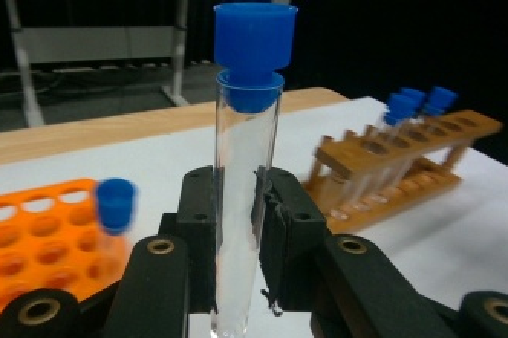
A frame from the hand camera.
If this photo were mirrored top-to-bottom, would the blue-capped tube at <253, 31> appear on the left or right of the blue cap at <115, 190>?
right
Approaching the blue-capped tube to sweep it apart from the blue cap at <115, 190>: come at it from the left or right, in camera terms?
left
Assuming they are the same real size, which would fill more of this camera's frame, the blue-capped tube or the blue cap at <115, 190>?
the blue-capped tube
